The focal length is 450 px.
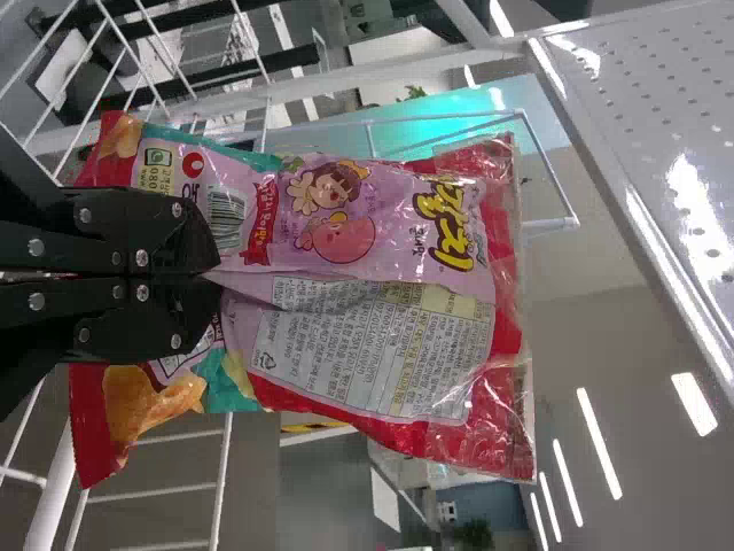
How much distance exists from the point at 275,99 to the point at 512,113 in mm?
1371

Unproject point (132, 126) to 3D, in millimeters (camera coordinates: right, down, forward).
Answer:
(-104, -64, 196)

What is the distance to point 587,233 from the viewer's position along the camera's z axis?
1466 mm

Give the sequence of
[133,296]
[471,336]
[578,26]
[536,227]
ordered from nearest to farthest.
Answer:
[133,296] < [471,336] < [578,26] < [536,227]

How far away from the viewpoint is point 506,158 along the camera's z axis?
0.23m

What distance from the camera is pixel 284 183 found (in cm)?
19.7

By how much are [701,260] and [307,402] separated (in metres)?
0.23

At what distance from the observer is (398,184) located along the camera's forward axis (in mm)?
191

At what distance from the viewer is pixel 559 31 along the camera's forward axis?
40.4 centimetres

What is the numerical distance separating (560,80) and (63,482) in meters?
0.43

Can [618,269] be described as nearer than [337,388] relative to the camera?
No

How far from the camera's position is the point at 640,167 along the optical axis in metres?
0.29

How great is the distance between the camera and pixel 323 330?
0.17 m

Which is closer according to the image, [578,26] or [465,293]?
[465,293]

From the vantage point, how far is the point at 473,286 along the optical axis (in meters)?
0.18

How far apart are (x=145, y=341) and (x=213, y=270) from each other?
40 millimetres

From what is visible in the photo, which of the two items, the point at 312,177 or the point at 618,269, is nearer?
the point at 312,177

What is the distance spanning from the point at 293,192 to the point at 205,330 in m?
0.07

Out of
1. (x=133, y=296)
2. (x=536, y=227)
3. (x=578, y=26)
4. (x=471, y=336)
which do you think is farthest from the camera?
(x=536, y=227)

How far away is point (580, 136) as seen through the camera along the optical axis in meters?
0.32

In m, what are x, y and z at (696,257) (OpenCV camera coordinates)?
(0.180, -0.008, 0.249)

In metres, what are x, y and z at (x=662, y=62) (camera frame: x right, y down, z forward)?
(0.228, -0.166, 0.352)

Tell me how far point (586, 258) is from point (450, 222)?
54.22 inches
